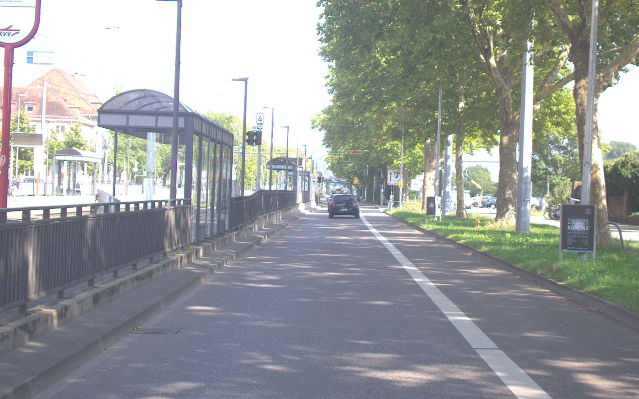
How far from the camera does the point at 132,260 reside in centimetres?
1494

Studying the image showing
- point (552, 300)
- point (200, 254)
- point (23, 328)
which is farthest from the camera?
point (200, 254)

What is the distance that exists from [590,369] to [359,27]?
2020cm

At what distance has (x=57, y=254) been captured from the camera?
11.0 m

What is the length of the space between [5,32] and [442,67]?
1497 inches

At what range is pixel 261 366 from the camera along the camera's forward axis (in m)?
10.0

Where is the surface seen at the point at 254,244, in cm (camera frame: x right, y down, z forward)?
(-160, 126, 2925)

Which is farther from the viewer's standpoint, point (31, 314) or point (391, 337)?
point (391, 337)

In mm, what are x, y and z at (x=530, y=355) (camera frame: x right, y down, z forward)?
(2028, 1515, 10877)

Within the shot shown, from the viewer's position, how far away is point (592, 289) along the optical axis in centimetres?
1627

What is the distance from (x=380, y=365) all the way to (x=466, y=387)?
129 cm

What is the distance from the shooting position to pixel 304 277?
65.9ft

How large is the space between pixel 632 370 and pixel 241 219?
21.1 meters

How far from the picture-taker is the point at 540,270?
2023 centimetres

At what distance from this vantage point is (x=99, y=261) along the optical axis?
42.4ft

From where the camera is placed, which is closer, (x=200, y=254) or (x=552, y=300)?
(x=552, y=300)

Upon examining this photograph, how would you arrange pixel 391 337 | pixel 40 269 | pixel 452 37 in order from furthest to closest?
pixel 452 37 > pixel 391 337 > pixel 40 269

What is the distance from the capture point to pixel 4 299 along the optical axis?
9316 millimetres

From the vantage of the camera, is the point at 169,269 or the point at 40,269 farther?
the point at 169,269

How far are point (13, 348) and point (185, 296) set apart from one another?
6.31 metres

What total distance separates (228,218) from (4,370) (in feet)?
60.4

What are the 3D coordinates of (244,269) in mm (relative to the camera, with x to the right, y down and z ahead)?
(-1405, 1407, 21910)

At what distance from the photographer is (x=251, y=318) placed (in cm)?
1368
